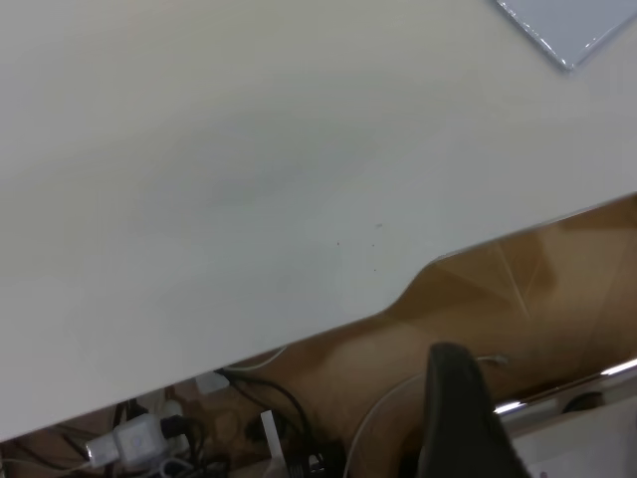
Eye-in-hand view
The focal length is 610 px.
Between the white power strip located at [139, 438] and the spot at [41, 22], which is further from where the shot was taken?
The white power strip located at [139, 438]
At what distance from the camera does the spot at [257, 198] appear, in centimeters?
44.4 cm
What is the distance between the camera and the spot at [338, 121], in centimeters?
45.6 cm
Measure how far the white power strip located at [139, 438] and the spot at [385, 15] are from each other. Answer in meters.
1.025 m
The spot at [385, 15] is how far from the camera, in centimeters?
47.2 cm
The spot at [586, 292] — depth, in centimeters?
132.6 cm
